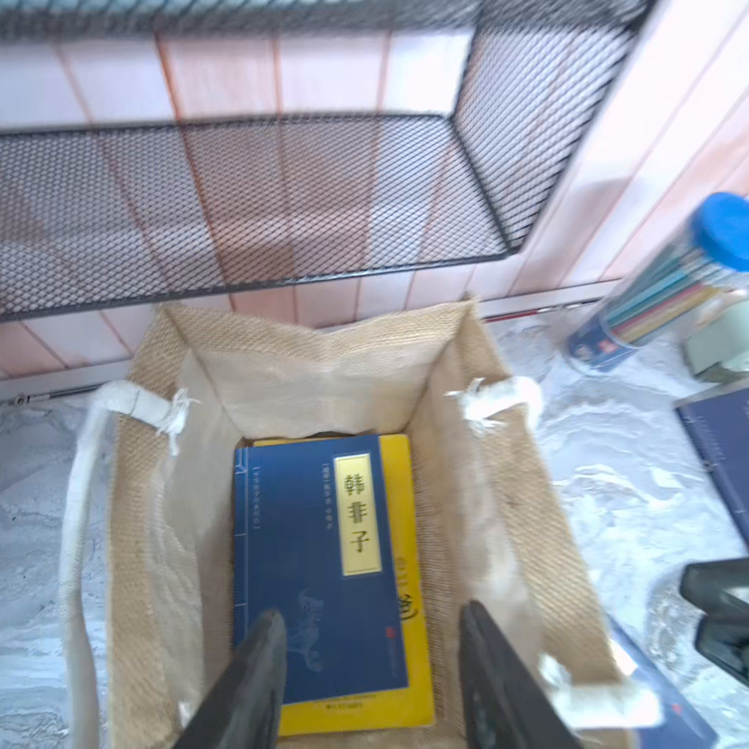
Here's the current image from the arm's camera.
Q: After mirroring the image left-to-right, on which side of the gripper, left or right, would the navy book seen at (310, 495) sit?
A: right
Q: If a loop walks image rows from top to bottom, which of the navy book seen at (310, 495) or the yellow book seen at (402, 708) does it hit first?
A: the navy book
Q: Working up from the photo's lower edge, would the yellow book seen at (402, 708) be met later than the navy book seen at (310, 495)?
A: no
